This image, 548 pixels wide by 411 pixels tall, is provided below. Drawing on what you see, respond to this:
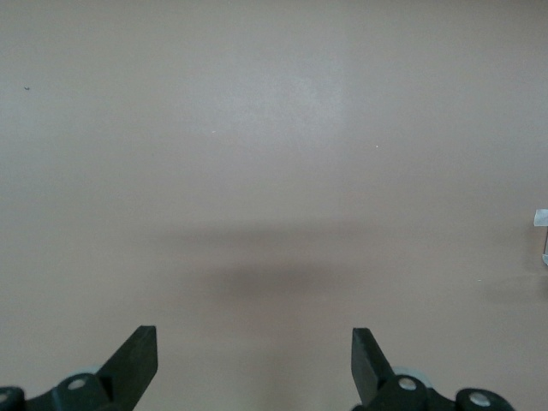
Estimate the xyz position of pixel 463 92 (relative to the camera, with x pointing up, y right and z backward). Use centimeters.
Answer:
(19.4, 30.9, -54.4)

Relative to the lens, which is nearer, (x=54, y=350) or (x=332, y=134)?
(x=332, y=134)

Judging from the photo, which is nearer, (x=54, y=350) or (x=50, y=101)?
(x=50, y=101)

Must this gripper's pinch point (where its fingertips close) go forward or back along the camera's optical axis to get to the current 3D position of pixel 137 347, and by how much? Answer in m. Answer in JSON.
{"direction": "back", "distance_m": 0.032}

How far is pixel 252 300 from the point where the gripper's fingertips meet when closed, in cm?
44.5

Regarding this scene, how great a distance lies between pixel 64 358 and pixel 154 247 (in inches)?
10.99

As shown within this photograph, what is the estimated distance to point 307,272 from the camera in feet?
1.934

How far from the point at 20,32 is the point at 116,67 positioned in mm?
158

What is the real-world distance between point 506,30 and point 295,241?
484mm

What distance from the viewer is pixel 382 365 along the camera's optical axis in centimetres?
11.6

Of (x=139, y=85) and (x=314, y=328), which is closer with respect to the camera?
(x=139, y=85)

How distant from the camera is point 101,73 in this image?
0.540 meters

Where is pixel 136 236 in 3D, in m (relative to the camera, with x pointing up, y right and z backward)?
(-0.048, -0.246, -0.581)

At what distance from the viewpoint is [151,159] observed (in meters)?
0.561

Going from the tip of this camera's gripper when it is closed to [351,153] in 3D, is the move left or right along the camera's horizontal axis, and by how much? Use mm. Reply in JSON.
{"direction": "right", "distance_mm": 136}

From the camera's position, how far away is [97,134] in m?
0.555

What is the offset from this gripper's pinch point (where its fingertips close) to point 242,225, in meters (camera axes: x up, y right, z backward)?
(0.034, -0.049, -0.413)

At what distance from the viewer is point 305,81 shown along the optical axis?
0.542m

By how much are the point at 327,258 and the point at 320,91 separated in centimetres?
28.4

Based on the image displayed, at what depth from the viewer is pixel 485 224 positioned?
57.7 centimetres

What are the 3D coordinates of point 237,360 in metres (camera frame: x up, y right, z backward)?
(-0.282, -0.073, -0.613)

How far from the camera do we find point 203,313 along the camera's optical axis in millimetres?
600

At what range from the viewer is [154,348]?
15.6 cm

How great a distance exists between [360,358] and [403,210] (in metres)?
0.481

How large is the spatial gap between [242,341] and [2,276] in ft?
1.463
